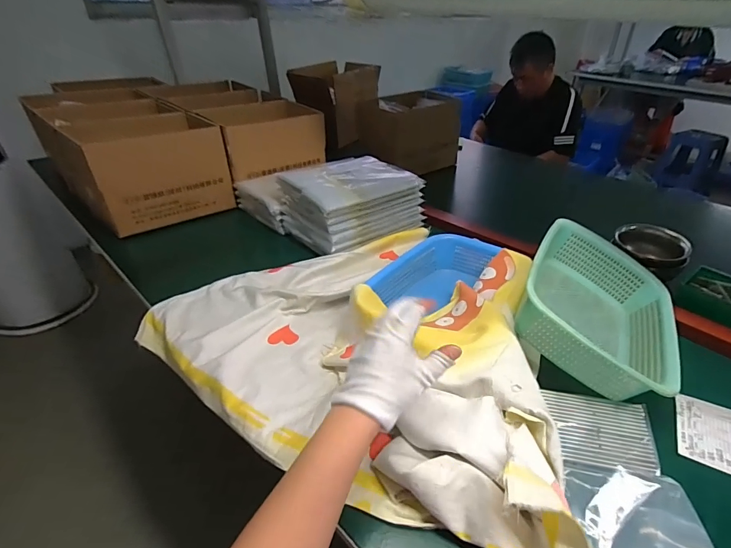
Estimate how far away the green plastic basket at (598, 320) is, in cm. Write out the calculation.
Edge pixels: (528, 274), (681, 377)
True span ≈ 28.0 cm
Span in the image = √((681 − 528)² + (377 − 274)²) = 184 px
Focal length ≈ 390 px
Distance = focal length × true span / span in the image = 390 × 28.0 / 184 = 59.3 cm
